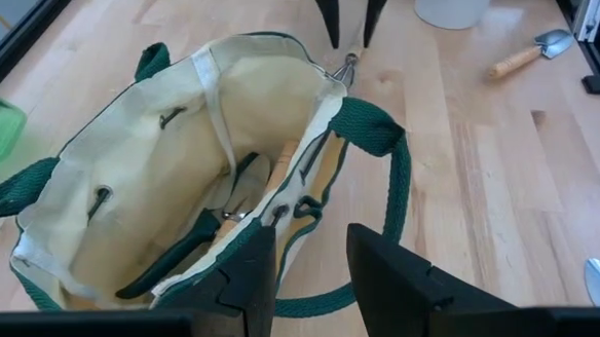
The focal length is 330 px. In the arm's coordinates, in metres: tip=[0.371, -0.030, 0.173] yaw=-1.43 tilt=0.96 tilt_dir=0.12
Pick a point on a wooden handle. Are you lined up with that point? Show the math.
Wooden handle: at (518, 60)
Where the gripper would land, going straight down: (294, 299)
Error right in the picture ~ 0.284 m
Error up in the picture ~ 0.297 m
Picture right, in the arm's axes = (cos(yaw), sin(yaw)) = (cos(-1.43), sin(-1.43)) = (0.140, -0.990)
Picture up, in the arm's axes = (-sin(yaw), cos(yaw)) = (0.990, 0.140)
Move = error right * picture right + error up * picture up = 0.284 * (0.140, -0.990) + 0.297 * (0.990, 0.140) = (0.334, -0.240) m
New position = tip + move = (0.371, -0.030) + (0.334, -0.240) = (0.705, -0.270) m
Length of the move = sqrt(0.334**2 + (-0.240)**2) = 0.411 m
Lined up (within 0.02 m)? 0.411 >= 0.02, so no
